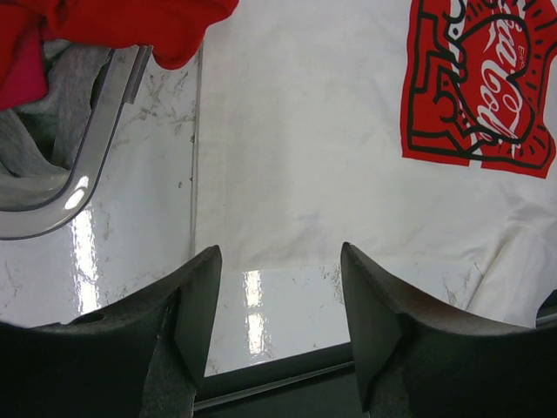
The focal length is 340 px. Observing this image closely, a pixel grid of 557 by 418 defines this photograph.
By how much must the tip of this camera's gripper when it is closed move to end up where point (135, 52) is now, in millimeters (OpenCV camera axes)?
(-81, -107, 40)

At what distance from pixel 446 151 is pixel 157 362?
0.412 meters

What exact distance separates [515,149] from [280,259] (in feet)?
1.182

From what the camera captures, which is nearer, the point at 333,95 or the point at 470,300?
the point at 333,95

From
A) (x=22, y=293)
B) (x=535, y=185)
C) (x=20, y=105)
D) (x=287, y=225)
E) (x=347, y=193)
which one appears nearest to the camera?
(x=20, y=105)

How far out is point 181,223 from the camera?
0.969ft

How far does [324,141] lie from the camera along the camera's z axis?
34.3 centimetres

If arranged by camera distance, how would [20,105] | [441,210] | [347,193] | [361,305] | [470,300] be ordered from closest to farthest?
1. [361,305]
2. [20,105]
3. [347,193]
4. [441,210]
5. [470,300]

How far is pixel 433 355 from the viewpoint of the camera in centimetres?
5.8

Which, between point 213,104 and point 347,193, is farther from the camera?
point 347,193

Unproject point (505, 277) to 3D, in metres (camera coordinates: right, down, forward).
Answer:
(0.305, 0.092, 0.464)

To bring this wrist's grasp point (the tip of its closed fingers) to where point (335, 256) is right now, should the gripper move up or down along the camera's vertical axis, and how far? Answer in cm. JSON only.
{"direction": "down", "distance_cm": 3.0}

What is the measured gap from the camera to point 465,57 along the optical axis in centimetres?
40.8

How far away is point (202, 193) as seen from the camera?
0.983 feet

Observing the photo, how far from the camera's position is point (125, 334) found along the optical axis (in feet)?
0.198

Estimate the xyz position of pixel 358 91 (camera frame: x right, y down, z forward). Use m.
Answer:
(0.078, -0.124, 0.355)

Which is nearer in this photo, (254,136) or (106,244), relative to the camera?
(106,244)

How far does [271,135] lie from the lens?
321 millimetres

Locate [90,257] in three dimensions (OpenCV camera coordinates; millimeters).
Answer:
(-153, 37, 270)

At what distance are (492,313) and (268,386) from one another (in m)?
0.317

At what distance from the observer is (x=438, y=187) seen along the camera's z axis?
40.8 cm

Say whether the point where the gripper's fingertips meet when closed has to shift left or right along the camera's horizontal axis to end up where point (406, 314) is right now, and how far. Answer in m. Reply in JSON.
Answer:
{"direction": "right", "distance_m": 0.029}

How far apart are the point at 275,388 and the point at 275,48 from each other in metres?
0.334

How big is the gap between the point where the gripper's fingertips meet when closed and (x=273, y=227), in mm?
180

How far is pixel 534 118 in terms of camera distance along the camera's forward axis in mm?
466

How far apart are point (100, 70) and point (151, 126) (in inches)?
3.05

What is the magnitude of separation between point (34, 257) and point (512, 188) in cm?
54.6
